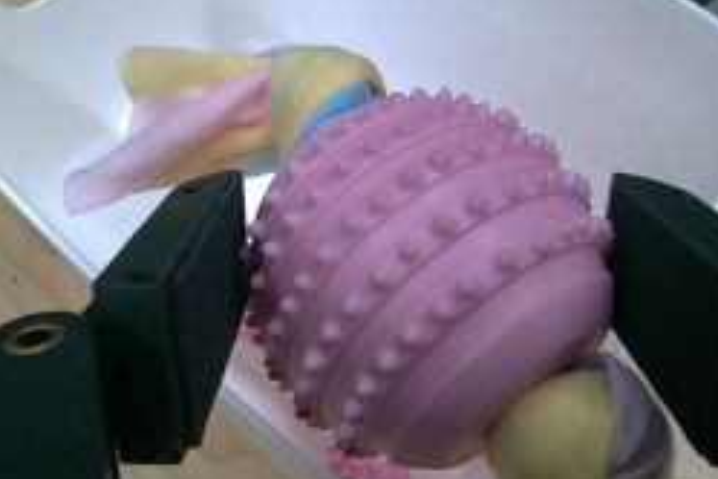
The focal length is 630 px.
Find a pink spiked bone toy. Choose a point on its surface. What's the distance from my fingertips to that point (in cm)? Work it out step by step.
Where the fingertips would meet: pixel (423, 232), depth ≈ 11.2 cm
Pink spiked bone toy: pixel (431, 281), depth ≈ 7.8 cm
Ahead = object depth - fingertip depth = 7.8 - 11.2 = -3.4 cm
Right of the fingertips ≈ -0.2 cm
Down from the fingertips ≈ 0.4 cm
Total distance = sqrt(ahead^2 + right^2 + down^2) = sqrt((-3.4)^2 + (-0.2)^2 + 0.4^2) = 3.4 cm
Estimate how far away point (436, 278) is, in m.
0.078
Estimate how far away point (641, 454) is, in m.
0.076
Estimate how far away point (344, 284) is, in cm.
8.1
